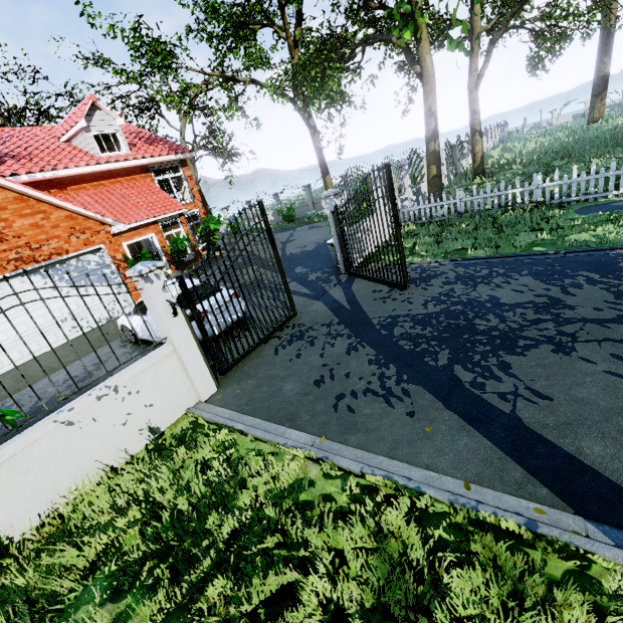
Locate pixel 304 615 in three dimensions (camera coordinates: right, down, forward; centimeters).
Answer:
(-5, 247, 261)

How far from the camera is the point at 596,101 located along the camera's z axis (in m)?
26.3

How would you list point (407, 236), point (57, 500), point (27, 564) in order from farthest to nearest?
1. point (407, 236)
2. point (57, 500)
3. point (27, 564)

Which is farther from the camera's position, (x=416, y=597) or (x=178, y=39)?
(x=178, y=39)

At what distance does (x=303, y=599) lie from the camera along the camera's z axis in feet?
8.36

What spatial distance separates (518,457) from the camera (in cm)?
335

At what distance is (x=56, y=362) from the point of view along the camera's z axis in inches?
379

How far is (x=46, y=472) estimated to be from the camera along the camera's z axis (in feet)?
13.5

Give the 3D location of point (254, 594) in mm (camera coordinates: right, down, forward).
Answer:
(-461, 2299, 2617)

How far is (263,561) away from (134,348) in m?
7.99

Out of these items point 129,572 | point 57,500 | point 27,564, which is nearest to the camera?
point 129,572

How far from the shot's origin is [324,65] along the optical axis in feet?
44.5

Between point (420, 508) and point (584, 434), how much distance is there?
1.92 metres

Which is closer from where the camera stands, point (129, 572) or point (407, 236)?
point (129, 572)

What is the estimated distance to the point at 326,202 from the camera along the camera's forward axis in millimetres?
9657

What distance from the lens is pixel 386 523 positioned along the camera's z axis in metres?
3.12

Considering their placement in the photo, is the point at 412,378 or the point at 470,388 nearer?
the point at 470,388

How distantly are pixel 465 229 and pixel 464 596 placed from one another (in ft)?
35.5

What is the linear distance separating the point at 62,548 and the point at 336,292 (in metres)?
7.27

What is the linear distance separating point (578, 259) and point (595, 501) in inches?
240

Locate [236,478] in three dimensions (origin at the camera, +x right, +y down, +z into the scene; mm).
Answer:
(-929, 2077, 3991)

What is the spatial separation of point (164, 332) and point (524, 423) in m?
5.28

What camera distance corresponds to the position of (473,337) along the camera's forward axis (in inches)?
214
